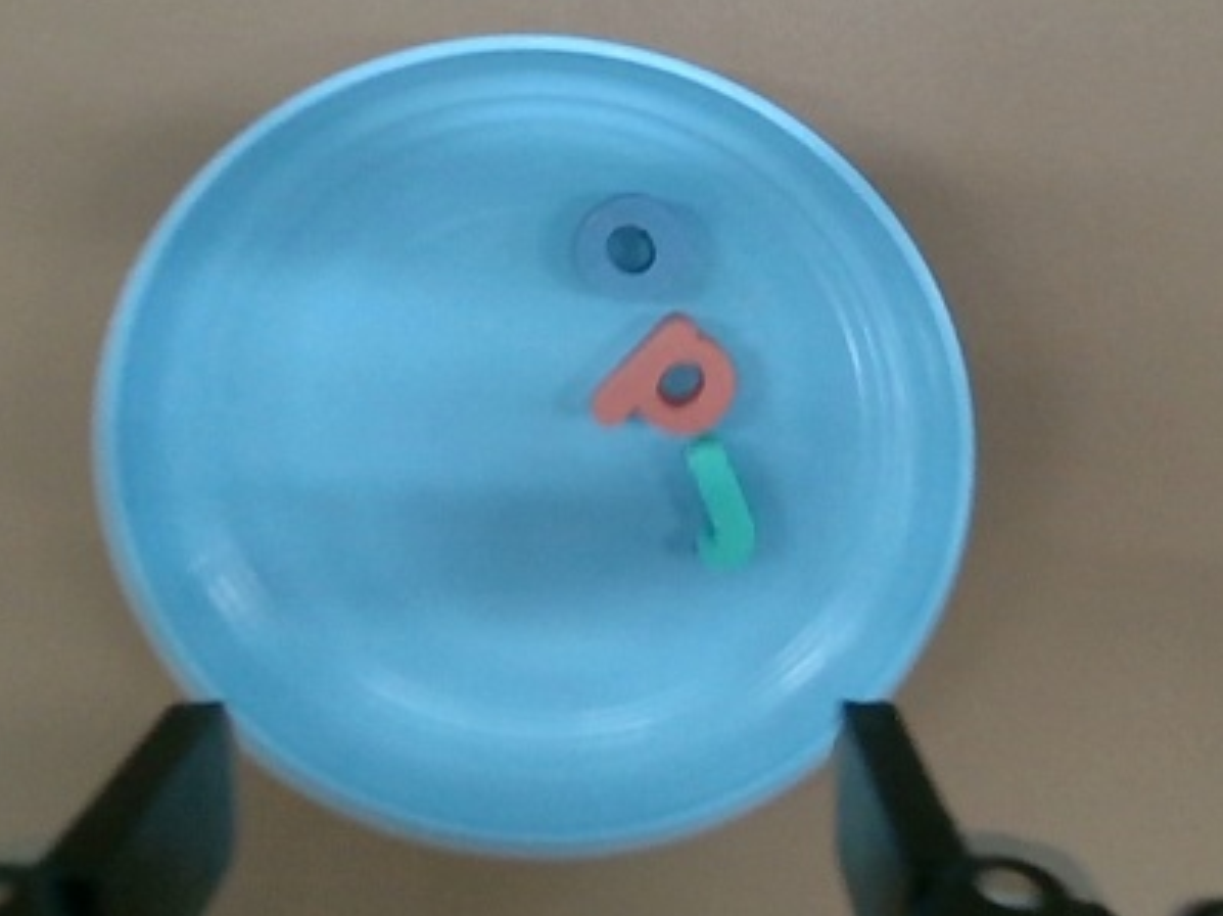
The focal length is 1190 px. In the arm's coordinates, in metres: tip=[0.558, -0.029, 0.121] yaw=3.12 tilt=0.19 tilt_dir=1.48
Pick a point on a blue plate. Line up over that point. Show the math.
Blue plate: pixel (455, 601)
Going straight down, the gripper lands at: (573, 412)
Error right in the picture: about -0.030 m
Error up in the picture: about -0.049 m
Picture right, in the arm's axes = (cos(yaw), sin(yaw)) = (cos(3.12), sin(3.12)) = (-1.000, 0.022)
Picture up, in the arm's axes = (-sin(yaw), cos(yaw)) = (-0.022, -1.000)
Move = error right * picture right + error up * picture up = -0.030 * (-1.000, 0.022) + (-0.049) * (-0.022, -1.000) = (0.031, 0.048) m
New position = tip + move = (0.558, -0.029) + (0.031, 0.048) = (0.589, 0.019) m
Length of the move = sqrt(0.031^2 + 0.048^2) = 0.057 m
Lined up before the move (within 0.02 m)? 0.057 >= 0.02, so no
